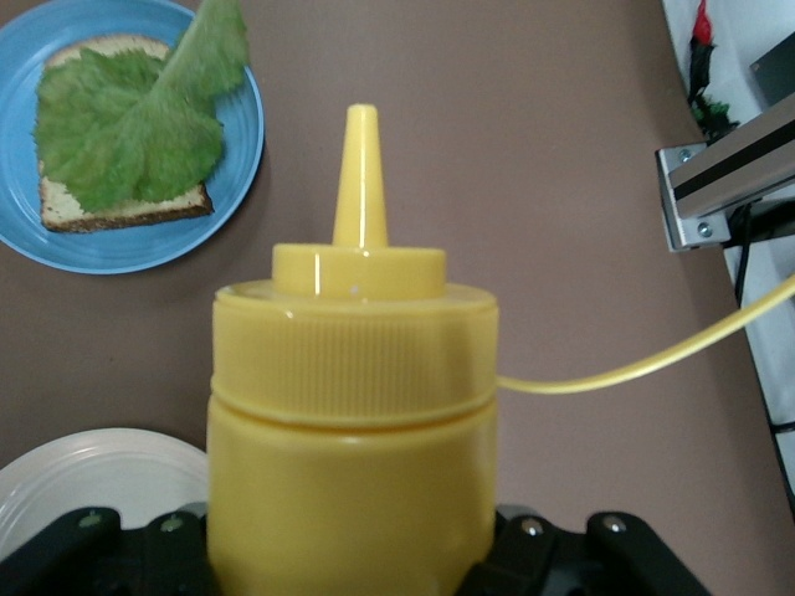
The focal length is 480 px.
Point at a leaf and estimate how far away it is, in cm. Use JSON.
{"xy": [128, 127], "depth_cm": 30.4}
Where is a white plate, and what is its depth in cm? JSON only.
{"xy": [144, 474], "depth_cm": 30.1}
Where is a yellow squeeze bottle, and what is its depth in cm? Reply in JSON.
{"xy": [352, 427], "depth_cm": 7.5}
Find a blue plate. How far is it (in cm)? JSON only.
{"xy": [59, 24], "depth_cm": 32.6}
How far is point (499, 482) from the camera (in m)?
0.332
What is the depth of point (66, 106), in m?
0.308
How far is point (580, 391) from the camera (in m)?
0.345
